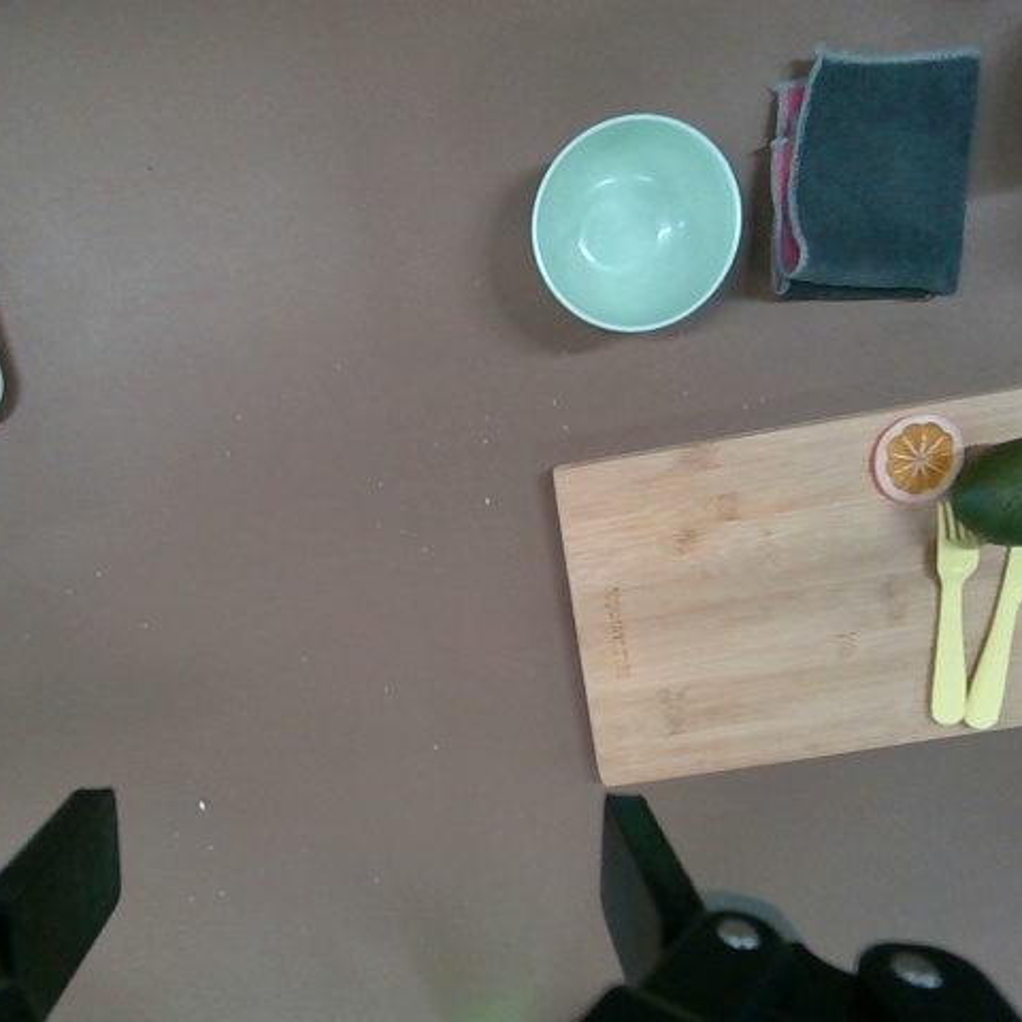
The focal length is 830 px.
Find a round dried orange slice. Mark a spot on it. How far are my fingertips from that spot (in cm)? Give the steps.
Where the fingertips would meet: pixel (368, 814), depth ~ 16.4 cm
Round dried orange slice: pixel (916, 456), depth ~ 52.6 cm
Forward = object depth - fingertip depth = 52.6 - 16.4 = 36.2 cm
Right of the fingertips ~ 32.8 cm
Down from the fingertips ~ -9.7 cm
Total distance = sqrt(forward**2 + right**2 + down**2) = sqrt(36.2**2 + 32.8**2 + (-9.7)**2) = 49.8 cm
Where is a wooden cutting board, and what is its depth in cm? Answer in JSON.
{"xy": [754, 595], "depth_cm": 55.7}
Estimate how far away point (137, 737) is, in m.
0.621
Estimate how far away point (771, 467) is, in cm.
53.7
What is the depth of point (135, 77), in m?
0.518
